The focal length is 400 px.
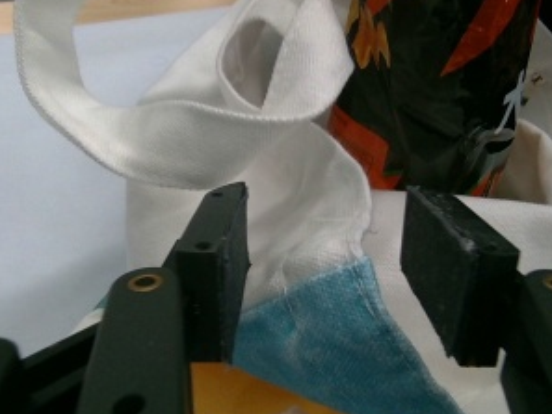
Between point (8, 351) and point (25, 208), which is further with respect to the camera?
point (25, 208)

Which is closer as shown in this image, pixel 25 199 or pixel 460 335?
pixel 460 335

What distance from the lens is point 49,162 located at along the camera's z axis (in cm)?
23.4

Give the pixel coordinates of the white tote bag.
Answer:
(311, 210)

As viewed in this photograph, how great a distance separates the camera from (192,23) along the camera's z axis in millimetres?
379

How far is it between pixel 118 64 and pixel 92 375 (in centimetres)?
30.6

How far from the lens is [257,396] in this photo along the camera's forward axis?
0.170 meters

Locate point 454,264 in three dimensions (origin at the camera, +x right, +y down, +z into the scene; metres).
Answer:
(0.035, 0.011, 0.079)

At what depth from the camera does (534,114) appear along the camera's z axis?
0.278 meters

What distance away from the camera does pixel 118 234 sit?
0.211m

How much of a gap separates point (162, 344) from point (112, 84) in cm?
27.9

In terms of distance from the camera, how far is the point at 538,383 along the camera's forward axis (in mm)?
64

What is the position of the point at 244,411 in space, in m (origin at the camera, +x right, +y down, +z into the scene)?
(-0.013, 0.084, 0.166)

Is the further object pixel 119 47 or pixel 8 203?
pixel 119 47

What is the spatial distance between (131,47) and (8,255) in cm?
20.6

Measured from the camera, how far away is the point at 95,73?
29.8 centimetres

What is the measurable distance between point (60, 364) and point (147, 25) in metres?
0.357

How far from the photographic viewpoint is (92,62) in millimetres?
307
